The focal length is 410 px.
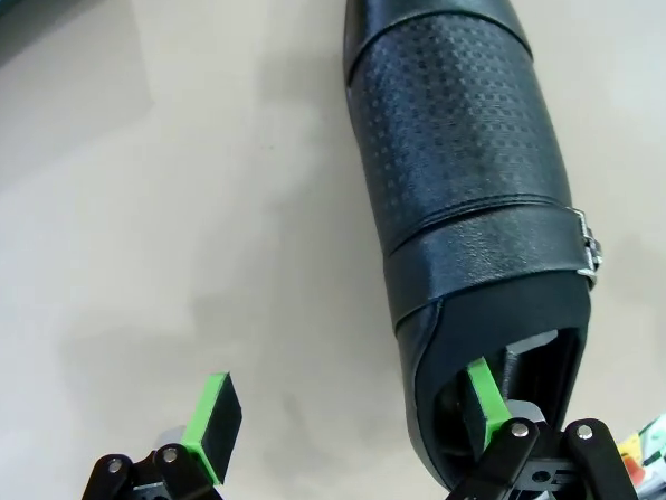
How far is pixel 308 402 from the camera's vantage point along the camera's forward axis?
0.744 feet

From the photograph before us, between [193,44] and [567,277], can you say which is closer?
[567,277]

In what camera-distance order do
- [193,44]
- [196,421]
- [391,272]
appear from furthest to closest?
[193,44]
[391,272]
[196,421]

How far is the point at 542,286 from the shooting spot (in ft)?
0.360

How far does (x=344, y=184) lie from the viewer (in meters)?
0.190

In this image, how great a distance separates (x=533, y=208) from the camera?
11.4 centimetres

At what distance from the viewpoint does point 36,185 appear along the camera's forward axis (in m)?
0.179

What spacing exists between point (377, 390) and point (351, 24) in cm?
19.2

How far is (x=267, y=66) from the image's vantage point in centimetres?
17.1

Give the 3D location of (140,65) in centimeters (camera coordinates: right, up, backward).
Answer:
(-9.3, 8.9, -16.6)

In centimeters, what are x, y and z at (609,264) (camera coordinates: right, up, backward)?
(17.1, -0.8, -21.1)

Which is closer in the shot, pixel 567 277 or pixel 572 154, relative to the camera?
pixel 567 277

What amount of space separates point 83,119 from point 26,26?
7.4 cm

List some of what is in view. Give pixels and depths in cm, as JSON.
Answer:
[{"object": "glossy black buckled shoe", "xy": [469, 172], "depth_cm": 12.0}]

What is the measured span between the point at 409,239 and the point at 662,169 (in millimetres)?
202

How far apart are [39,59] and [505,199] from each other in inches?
9.08

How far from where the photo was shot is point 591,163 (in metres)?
0.192

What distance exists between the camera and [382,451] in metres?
0.243
